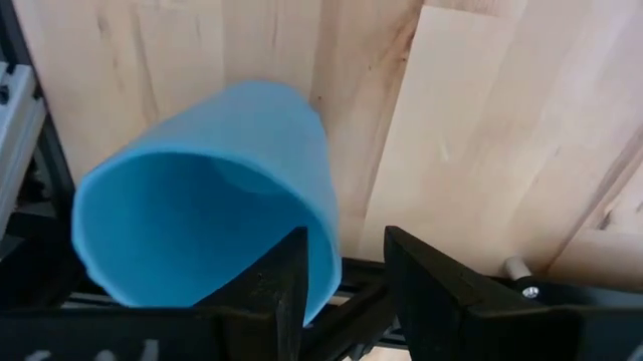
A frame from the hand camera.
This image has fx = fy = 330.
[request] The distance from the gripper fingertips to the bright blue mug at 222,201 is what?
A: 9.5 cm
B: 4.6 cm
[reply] A
